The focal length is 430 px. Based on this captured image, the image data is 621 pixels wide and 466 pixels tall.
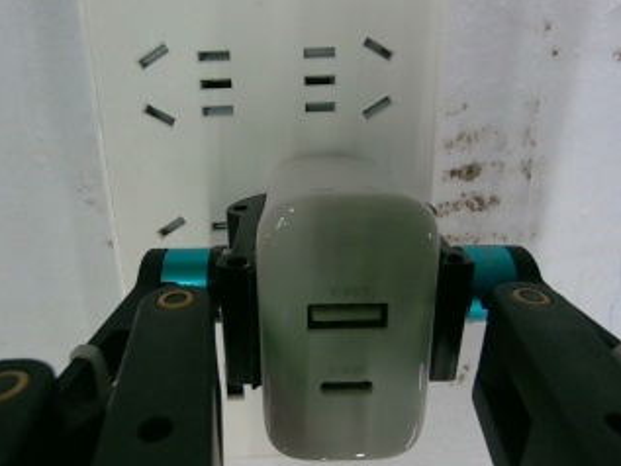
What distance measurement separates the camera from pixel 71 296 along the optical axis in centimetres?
14.0

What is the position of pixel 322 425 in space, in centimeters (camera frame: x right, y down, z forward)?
(0.2, 3.7, 8.2)

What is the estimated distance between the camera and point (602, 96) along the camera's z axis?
0.14 m

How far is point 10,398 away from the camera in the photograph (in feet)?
0.17

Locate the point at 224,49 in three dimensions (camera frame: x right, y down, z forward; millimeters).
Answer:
(-21, -43, 100)

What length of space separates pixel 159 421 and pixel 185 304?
2.4cm

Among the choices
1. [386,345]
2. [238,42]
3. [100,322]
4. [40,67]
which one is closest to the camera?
[386,345]

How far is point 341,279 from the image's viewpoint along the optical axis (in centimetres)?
7.5

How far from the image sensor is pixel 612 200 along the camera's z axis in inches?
5.99

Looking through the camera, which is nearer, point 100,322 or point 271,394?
point 271,394

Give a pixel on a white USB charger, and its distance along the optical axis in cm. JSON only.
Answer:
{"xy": [347, 322], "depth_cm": 7.8}

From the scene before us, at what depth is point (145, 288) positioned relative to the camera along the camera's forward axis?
0.268 feet

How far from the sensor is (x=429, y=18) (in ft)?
0.34

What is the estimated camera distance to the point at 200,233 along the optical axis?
111mm

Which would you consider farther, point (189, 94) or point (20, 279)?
point (20, 279)

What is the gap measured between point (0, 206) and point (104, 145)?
0.187 ft

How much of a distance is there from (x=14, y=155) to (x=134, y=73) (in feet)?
0.19

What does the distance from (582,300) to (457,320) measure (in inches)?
4.16
